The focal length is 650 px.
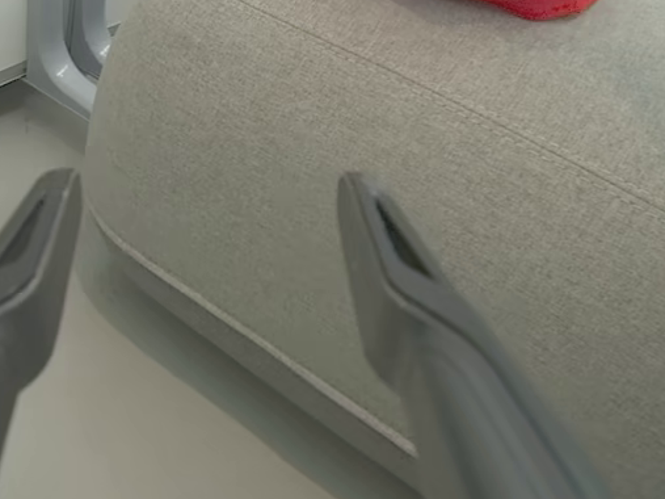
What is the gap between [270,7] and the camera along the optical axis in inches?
14.36

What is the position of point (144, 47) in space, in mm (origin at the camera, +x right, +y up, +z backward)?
(-119, 130, -391)

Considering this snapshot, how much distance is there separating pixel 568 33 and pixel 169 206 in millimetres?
265

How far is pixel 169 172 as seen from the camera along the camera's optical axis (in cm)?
41.2

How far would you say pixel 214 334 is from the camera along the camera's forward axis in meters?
0.493

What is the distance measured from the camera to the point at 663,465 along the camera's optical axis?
1.235 feet

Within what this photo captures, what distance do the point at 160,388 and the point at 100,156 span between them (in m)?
0.206

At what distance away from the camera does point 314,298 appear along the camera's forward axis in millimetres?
414

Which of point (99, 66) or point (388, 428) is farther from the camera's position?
point (99, 66)

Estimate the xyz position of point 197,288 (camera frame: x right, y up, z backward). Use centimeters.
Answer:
(-9.6, -2.8, -46.0)

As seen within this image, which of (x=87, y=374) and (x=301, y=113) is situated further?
(x=87, y=374)

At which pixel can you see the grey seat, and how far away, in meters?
[597, 229], 0.343 meters

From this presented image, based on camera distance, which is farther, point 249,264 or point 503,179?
point 249,264

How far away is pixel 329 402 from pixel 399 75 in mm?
234

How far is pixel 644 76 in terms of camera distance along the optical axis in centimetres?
37.8

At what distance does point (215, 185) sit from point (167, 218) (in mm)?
57

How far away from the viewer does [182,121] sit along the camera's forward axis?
38.9 centimetres

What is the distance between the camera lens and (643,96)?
36.8cm
